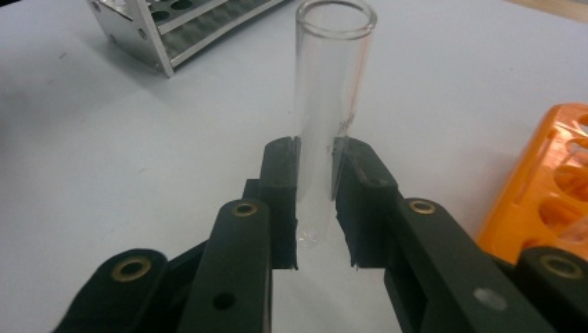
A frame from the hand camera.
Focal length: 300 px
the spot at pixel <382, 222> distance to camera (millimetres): 78
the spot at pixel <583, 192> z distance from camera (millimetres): 131
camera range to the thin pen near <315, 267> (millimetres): no thin pen visible
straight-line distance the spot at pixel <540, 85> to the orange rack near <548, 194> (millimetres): 167
